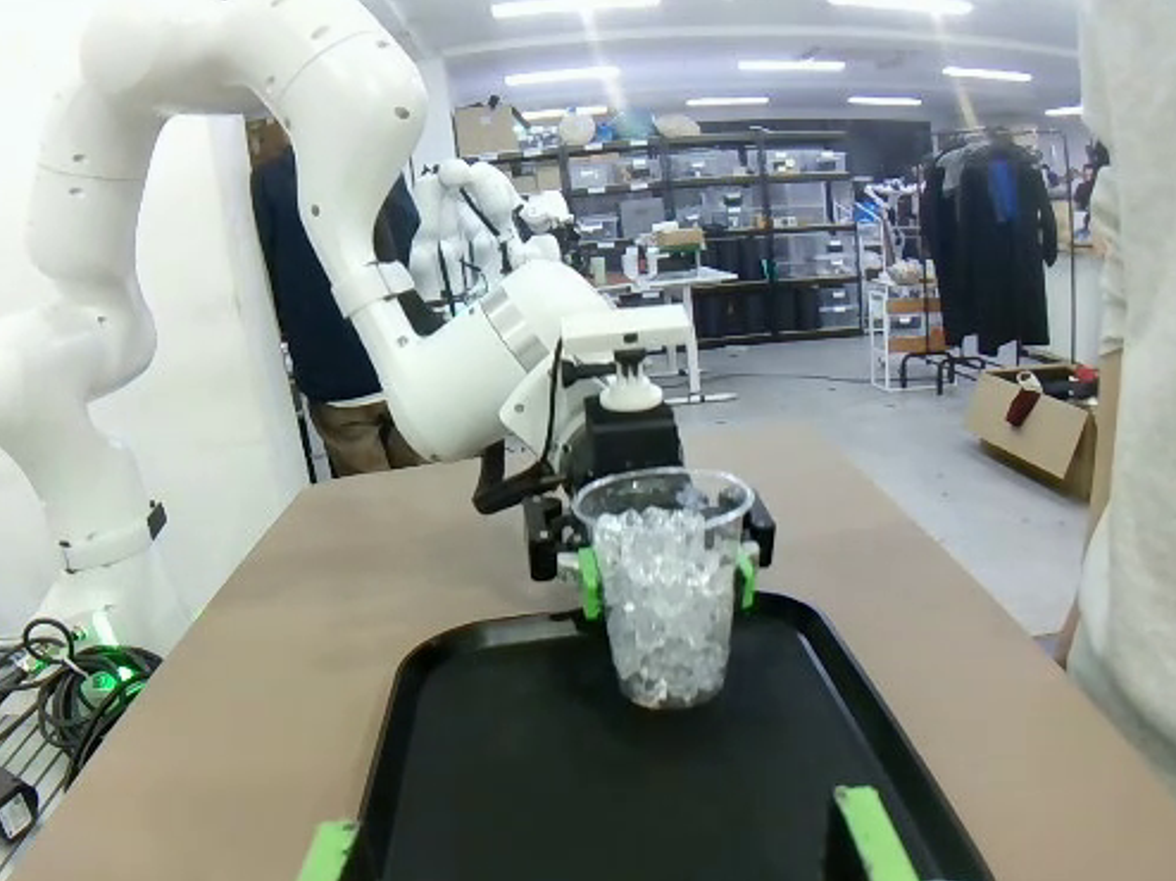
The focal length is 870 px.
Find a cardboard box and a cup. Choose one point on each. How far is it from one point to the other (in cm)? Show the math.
Cardboard box: at (486, 132), depth ~ 546.1 cm
Cup: at (665, 525), depth ~ 41.1 cm
Gap across the image ~ 288.0 cm
Depth gap = 546.1 - 41.1 = 505.0 cm
Distance = sqrt(gap across the image**2 + depth gap**2) = sqrt(288.0**2 + 505.0**2) = 581.4 cm
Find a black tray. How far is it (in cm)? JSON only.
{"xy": [596, 860], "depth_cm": 34.7}
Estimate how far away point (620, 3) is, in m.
4.60
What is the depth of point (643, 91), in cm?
529.9
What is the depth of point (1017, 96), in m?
5.14
